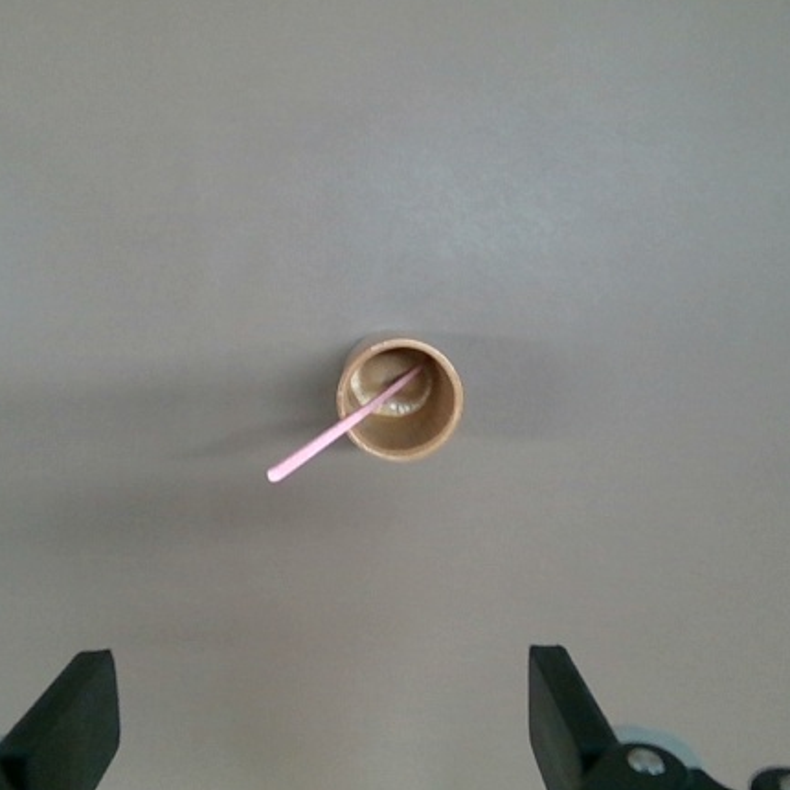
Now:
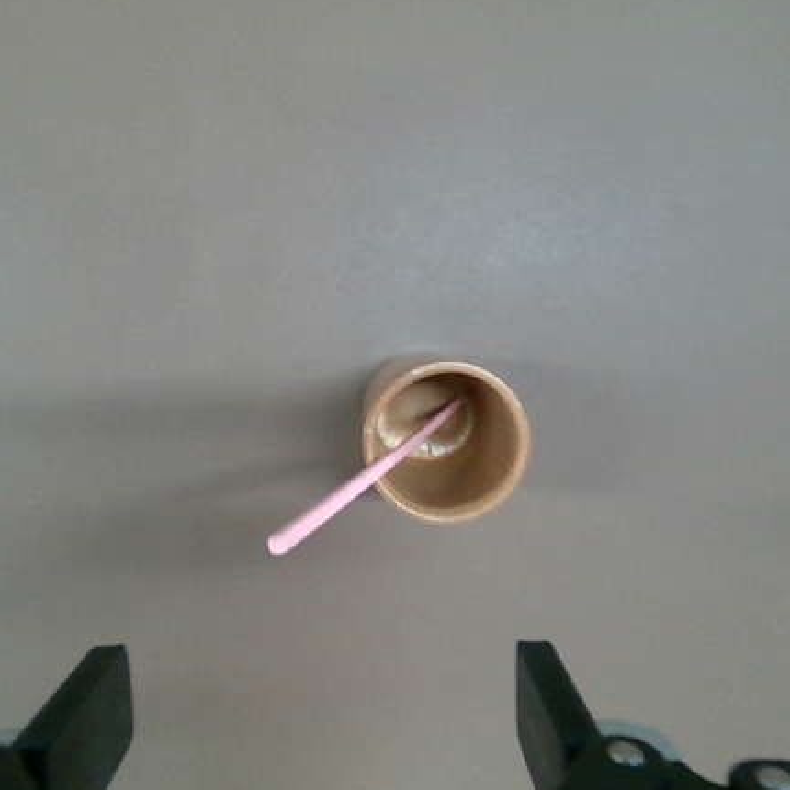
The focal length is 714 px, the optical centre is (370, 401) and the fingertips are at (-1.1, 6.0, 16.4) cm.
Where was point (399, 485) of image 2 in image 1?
[368, 435]
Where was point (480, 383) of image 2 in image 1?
[427, 354]
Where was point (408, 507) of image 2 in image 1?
[374, 450]
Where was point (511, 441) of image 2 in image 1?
[451, 397]
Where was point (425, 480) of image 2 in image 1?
[393, 432]
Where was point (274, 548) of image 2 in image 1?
[272, 476]
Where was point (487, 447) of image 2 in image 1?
[439, 403]
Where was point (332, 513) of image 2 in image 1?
[311, 453]
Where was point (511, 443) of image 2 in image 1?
[451, 399]
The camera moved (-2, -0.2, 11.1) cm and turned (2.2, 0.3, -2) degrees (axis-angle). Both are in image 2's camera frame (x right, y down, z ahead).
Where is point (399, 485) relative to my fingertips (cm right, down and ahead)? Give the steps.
Same point in image 1: (368, 435)
Lens distortion: small
Without the rotation = (368, 435) rotated by (-2.2, -0.3, 2) degrees = (363, 462)
Parallax in x = 363 - 399 = -36 px
Pixels from centre = 363 - 370 = -7 px
Depth = (focal length · move right - pixels from centre · move ahead) / parallax = (714 · (-2) - (-7) · 11.1) / (-36) = (-1428 - (-77.7)) / (-36) = -1350.3 / (-36) = 37.5 cm
Right of the camera = (x - centre x) · depth / focal length = (399 - 370) · 37.5 / 714 = 1.5 cm
Down from the camera = (y - centre y) · depth / focal length = (485 - 401) · 37.5 / 714 = 4.4 cm
From the fingertips = (right, down, depth) - fingertips = (1.5, 4.4, 37.5) - (-1.1, 6.0, 16.4) = (2.6, -1.6, 21.1) cm
Between the fingers? no
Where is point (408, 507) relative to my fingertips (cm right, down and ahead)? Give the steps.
Same point in image 1: (374, 450)
Lens distortion: small
Without the rotation = (374, 450) rotated by (-2.2, -0.3, 2) degrees = (368, 478)
Parallax in x = 368 - 408 = -40 px
Pixels from centre = 368 - 370 = -2 px
Depth = (focal length · move right - pixels from centre · move ahead) / parallax = (714 · (-2) - (-2) · 11.1) / (-40) = (-1428 - (-22.2)) / (-40) = -1405.8 / (-40) = 35.1 cm
Right of the camera = (x - centre x) · depth / focal length = (408 - 370) · 35.1 / 714 = 1.9 cm
Down from the camera = (y - centre y) · depth / focal length = (507 - 401) · 35.1 / 714 = 5.2 cm
From the fingertips = (right, down, depth) - fingertips = (1.9, 5.2, 35.1) - (-1.1, 6.0, 16.4) = (3.0, -0.8, 18.7) cm
Between the fingers? no
